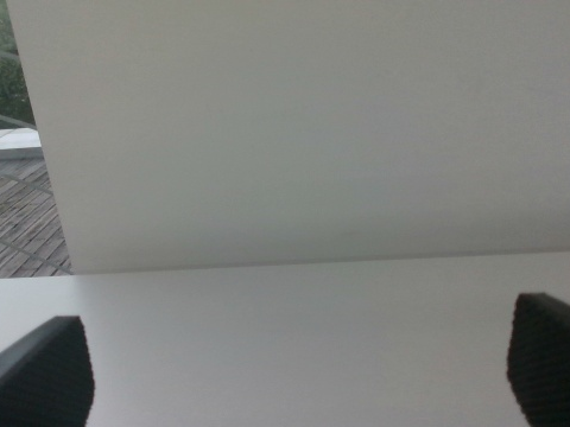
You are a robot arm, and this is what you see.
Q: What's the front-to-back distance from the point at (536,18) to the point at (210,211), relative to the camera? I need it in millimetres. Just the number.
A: 90
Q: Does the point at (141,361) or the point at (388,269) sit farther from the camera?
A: point at (388,269)
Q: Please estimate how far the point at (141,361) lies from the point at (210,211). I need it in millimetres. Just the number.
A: 223
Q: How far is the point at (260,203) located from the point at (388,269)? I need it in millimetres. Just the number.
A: 167
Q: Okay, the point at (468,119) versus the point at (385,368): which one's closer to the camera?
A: point at (385,368)
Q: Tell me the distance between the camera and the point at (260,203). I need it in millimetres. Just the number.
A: 629
